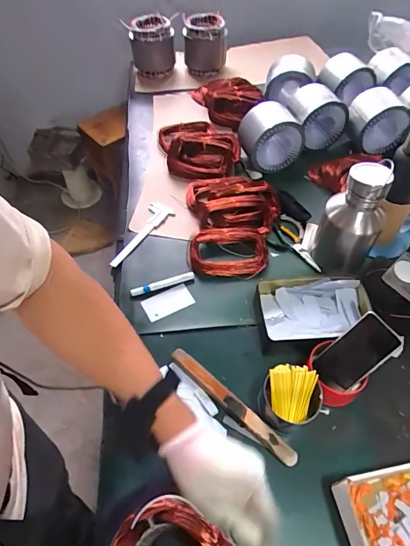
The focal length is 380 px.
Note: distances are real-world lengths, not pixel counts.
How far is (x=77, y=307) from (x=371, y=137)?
100.6 cm

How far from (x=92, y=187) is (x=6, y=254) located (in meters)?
1.996

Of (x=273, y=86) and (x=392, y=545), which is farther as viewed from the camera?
(x=273, y=86)

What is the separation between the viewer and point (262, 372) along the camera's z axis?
29.55 inches

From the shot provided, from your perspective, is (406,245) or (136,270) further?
(406,245)

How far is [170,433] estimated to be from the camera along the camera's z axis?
0.400 metres

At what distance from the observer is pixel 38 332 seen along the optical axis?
16.54 inches

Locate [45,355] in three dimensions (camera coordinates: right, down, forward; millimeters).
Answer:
(-565, 291, 1341)

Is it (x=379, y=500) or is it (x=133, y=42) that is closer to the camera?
(x=379, y=500)

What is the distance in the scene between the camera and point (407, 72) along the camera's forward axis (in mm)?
1169

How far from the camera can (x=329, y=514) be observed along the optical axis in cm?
59.8

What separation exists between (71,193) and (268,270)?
1645mm

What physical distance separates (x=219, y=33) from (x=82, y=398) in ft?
4.691

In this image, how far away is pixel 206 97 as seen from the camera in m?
1.318

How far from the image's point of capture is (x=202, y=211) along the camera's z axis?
977 millimetres

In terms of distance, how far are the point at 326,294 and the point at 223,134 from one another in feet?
1.966

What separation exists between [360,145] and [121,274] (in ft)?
2.678

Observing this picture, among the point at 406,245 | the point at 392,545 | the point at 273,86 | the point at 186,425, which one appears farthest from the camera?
the point at 273,86

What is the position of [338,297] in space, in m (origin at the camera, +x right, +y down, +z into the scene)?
(0.287, 0.053, 0.810)

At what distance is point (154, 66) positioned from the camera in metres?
1.419

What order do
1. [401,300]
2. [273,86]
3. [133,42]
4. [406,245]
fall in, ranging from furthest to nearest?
[133,42], [273,86], [406,245], [401,300]

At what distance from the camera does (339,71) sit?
127.2cm

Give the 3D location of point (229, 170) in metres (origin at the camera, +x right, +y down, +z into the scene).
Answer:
(0.070, -0.293, 1.079)
